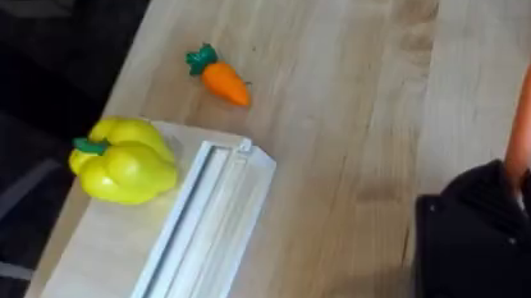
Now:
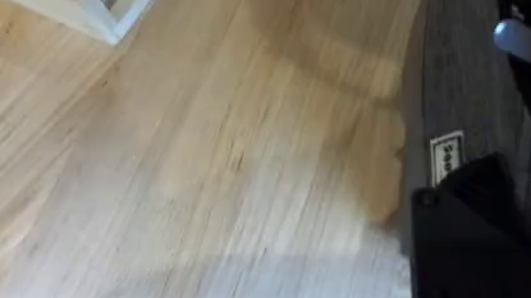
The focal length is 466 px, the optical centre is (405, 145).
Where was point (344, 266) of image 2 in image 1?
out of view
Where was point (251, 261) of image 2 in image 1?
out of view
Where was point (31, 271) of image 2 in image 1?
out of view
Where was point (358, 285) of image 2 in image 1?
out of view
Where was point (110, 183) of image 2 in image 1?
out of view
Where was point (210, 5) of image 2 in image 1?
out of view
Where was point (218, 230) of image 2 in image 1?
out of view
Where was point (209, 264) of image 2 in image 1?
out of view
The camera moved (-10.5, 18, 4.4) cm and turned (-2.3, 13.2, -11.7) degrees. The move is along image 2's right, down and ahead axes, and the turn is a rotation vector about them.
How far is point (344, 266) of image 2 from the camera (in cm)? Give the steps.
Same point in image 1: out of view, so can't triangulate
Depth ≈ 24.9 cm
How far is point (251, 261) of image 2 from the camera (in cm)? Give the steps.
Same point in image 1: out of view, so can't triangulate
Depth ≈ 24.3 cm
